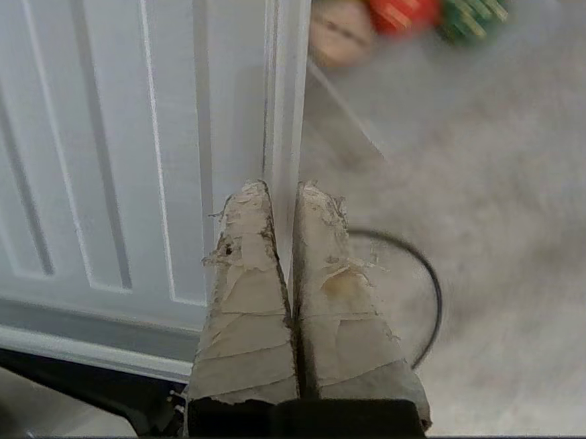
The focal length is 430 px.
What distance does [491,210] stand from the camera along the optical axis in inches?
20.06

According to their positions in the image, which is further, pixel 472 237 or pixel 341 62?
pixel 472 237

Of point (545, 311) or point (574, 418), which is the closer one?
point (545, 311)

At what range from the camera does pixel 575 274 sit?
0.552 meters

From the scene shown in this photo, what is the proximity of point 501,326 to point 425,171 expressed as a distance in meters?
0.244

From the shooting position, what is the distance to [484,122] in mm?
468

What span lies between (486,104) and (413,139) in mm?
78

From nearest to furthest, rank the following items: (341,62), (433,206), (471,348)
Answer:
(341,62) → (433,206) → (471,348)

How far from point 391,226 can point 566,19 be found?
0.842 ft

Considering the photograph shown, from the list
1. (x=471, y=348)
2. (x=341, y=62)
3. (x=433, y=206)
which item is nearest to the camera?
(x=341, y=62)

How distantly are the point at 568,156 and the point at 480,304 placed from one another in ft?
0.645

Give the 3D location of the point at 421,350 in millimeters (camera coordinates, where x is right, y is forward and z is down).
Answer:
(168, 585, 174)

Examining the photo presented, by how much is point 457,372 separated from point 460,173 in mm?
287

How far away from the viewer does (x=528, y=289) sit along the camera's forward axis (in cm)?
55.6

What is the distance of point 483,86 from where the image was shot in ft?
1.484

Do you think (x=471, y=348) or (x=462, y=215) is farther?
(x=471, y=348)

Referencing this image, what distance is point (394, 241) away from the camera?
20.30 inches

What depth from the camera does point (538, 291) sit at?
0.558 metres

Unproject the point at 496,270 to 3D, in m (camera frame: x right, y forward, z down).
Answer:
(0.243, 0.542, 0.061)

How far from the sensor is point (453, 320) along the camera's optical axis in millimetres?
568

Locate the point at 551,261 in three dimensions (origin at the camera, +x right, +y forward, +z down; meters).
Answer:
(0.305, 0.543, 0.051)

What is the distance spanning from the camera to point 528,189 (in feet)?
1.649

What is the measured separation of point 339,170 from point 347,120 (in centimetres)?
5.5
